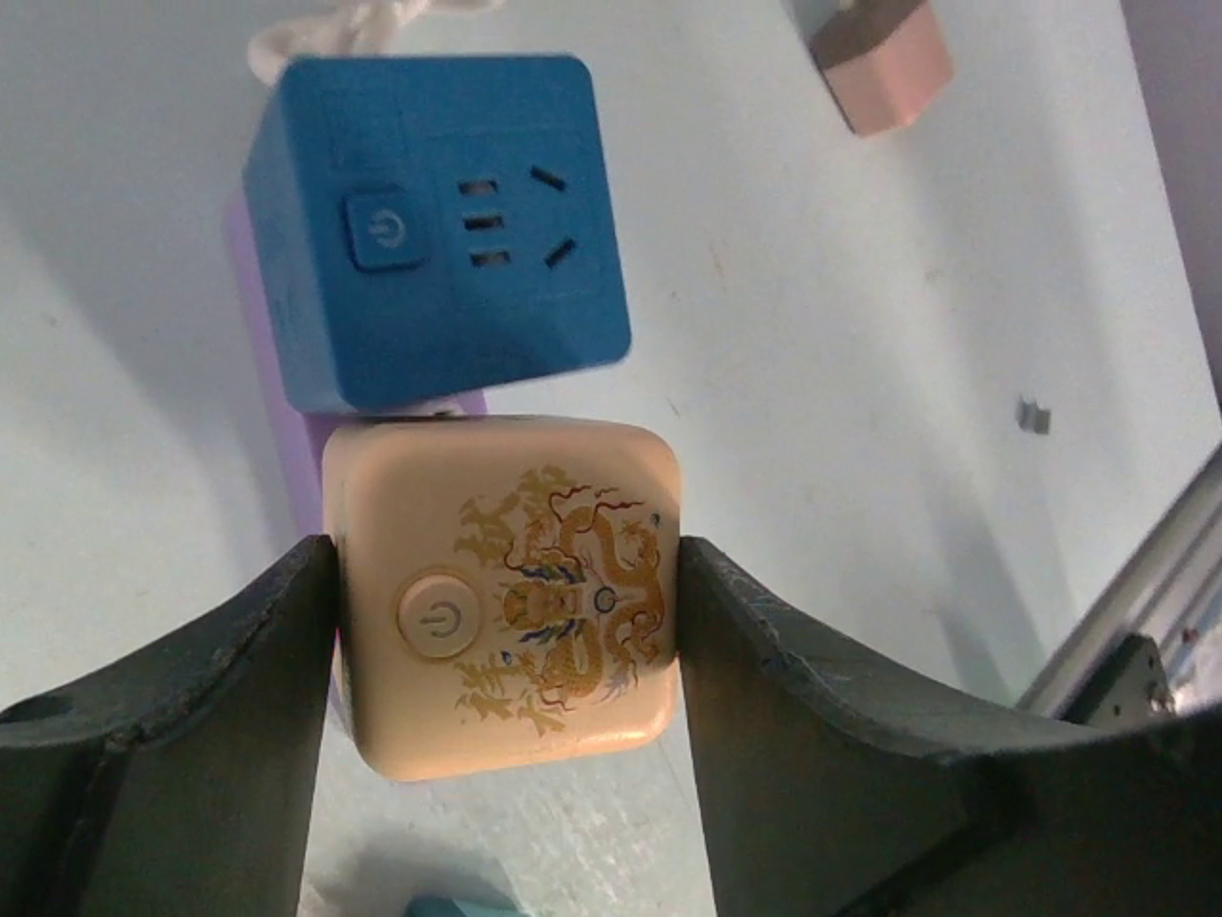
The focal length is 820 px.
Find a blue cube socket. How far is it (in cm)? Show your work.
Location: (426, 182)
Edge pixels: (405, 57), (459, 393)
Apparent size = sqrt((459 - 405)^2 + (393 - 57)^2) = 340 px
Actual size ≈ 5.8 cm
Distance = focal length * actual size / apparent size = 820 * 5.8 / 340 = 14.0 cm
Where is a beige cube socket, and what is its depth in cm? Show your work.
Location: (499, 516)
Edge pixels: (497, 417), (516, 765)
Apparent size = sqrt((516 - 497)^2 + (765 - 417)^2) = 349 px
Actual size ≈ 5.6 cm
Distance = focal length * actual size / apparent size = 820 * 5.6 / 349 = 13.2 cm
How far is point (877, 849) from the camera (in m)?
0.066
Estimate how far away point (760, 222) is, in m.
0.303
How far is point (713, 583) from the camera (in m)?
0.121
